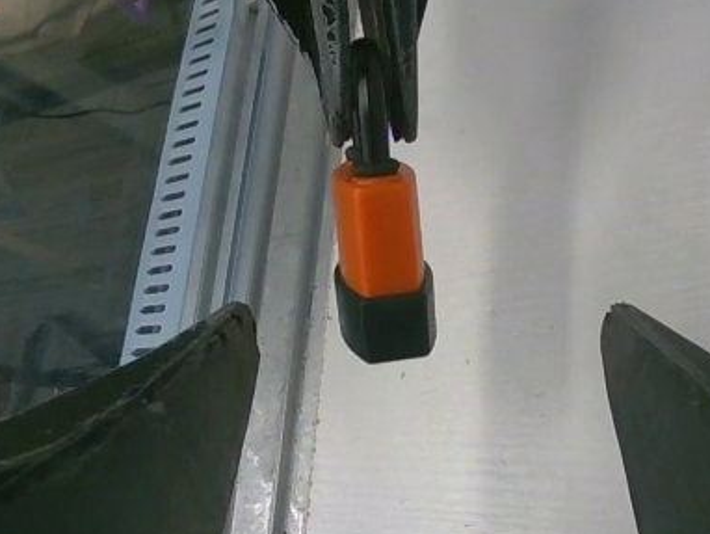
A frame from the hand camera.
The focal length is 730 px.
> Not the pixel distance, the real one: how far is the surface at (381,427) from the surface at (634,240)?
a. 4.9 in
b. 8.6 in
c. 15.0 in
a
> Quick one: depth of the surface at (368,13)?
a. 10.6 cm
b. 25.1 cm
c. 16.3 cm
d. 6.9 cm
c
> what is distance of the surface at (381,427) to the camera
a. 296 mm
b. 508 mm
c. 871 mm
a
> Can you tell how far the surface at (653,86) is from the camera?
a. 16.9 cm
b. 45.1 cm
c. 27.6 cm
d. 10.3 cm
c
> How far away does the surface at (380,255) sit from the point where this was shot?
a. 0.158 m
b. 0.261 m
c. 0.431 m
a
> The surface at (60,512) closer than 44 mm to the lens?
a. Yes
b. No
b
